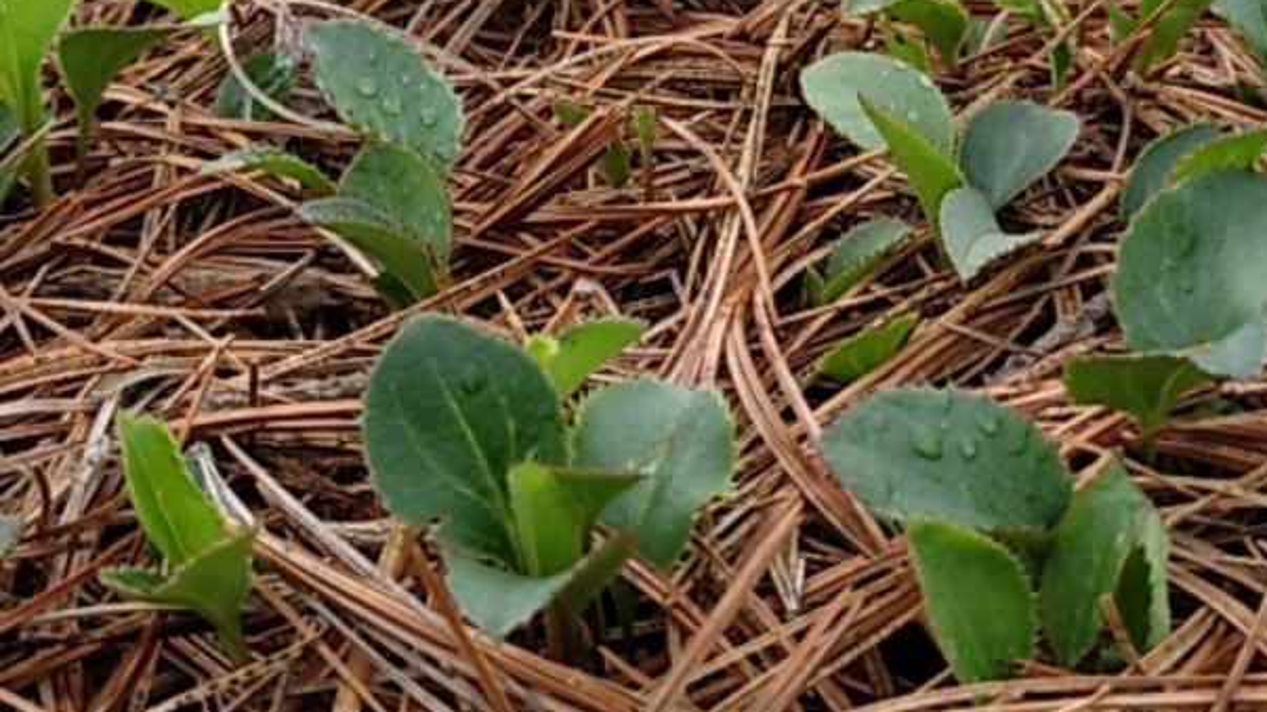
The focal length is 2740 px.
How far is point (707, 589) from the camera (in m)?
0.451
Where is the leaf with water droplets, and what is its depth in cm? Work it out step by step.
Position in the image: (385, 87)
Opposite edges: (309, 26), (459, 150)
Size in the image = √((459 - 309)² + (150 - 26)²) = 195 px
Physical size ≈ 3.8 cm
Depth = focal length · physical size / size in the image = 2740 · 3.8 / 195 = 53.4 cm
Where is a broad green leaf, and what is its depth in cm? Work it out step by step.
Position in the image: (948, 461)
Opposite edges: (826, 431), (1070, 490)
Size in the image = √((1070 - 826)² + (490 - 431)²) = 251 px
Physical size ≈ 4.0 cm
Depth = focal length · physical size / size in the image = 2740 · 4.0 / 251 = 43.7 cm
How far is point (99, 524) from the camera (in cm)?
46.1
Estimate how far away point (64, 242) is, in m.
0.536
